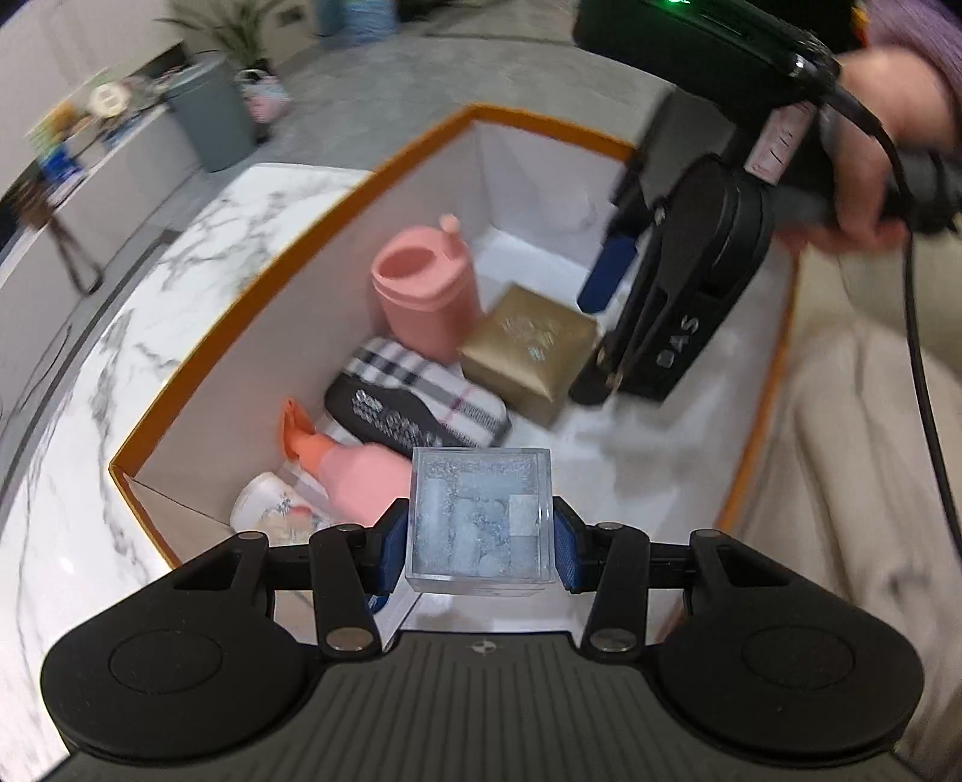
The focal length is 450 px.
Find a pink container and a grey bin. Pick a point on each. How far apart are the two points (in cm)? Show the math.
Pink container: pixel (422, 275), depth ≈ 21.9 cm
Grey bin: pixel (205, 98), depth ≈ 97.9 cm
Difference across the image ≈ 124.0 cm
Depth difference = 97.9 - 21.9 = 76.0 cm
Total distance = sqrt(difference across the image^2 + depth difference^2) = sqrt(124.0^2 + 76.0^2) = 145.4 cm
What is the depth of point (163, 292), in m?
0.354
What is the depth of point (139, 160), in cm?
101.6
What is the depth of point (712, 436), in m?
0.237
